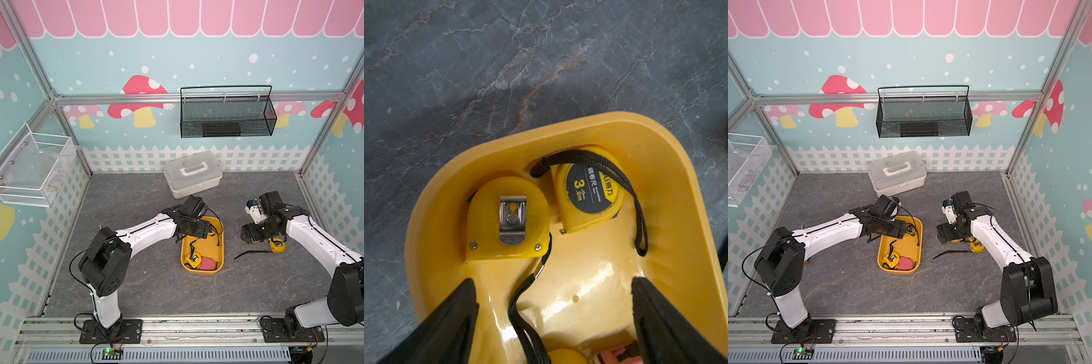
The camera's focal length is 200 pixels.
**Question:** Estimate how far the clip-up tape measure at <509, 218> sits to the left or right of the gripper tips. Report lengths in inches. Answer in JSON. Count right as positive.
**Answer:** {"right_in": -1.2}

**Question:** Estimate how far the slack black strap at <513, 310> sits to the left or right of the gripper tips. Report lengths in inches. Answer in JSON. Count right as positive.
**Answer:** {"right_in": -1.2}

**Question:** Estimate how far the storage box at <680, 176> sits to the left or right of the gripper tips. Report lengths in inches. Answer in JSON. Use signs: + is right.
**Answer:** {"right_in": 3.2}

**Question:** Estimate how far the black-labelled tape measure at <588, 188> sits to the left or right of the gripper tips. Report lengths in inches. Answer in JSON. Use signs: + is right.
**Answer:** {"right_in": 1.1}

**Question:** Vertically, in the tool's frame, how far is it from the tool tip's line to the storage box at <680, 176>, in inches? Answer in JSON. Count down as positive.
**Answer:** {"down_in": -1.2}

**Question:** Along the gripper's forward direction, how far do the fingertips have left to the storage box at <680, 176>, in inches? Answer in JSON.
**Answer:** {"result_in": 2.1}

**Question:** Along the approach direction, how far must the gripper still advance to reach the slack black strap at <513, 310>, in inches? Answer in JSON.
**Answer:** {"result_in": 1.4}

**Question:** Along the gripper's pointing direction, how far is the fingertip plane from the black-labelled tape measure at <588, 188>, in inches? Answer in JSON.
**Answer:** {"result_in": 2.7}

